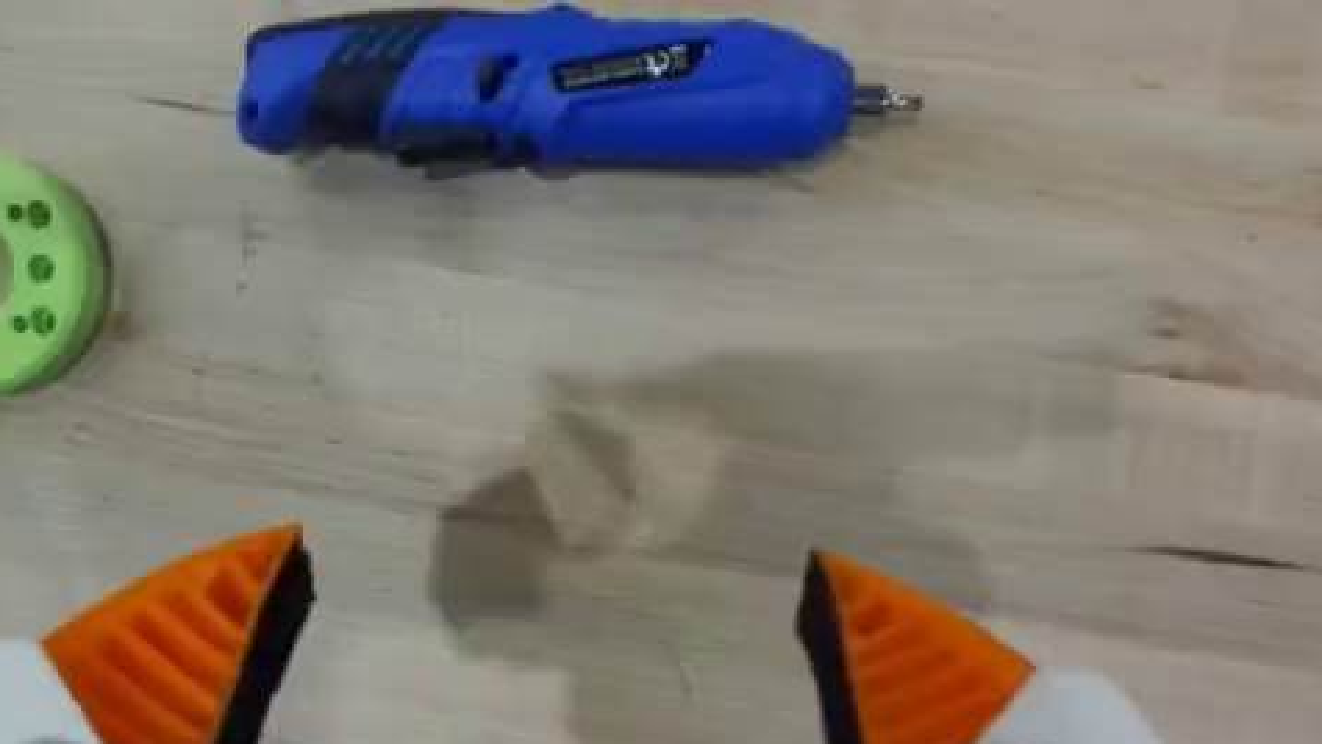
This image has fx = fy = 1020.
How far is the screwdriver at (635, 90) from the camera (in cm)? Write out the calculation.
Real size ≈ 21.8 cm
Edges: (240, 90), (884, 90)
Size in the image = 884 - 240 = 644 px
Depth = focal length * real size / size in the image = 1020 * 21.8 / 644 = 34.5 cm
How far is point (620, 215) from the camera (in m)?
0.366
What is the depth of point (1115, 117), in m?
0.348
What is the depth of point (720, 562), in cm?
36.8
